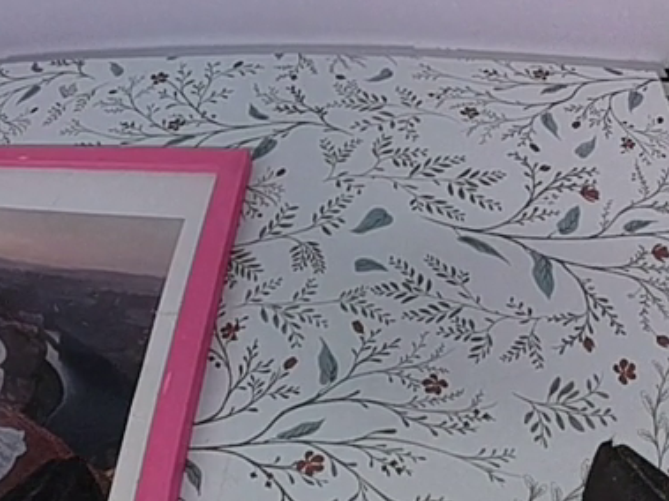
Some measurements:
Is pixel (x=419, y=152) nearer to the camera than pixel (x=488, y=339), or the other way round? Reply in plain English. Pretty sure it's pixel (x=488, y=339).
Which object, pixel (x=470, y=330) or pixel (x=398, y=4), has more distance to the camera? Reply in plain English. Farther: pixel (x=398, y=4)
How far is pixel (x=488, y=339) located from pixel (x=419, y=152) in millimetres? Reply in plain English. The distance is about 171 millimetres.
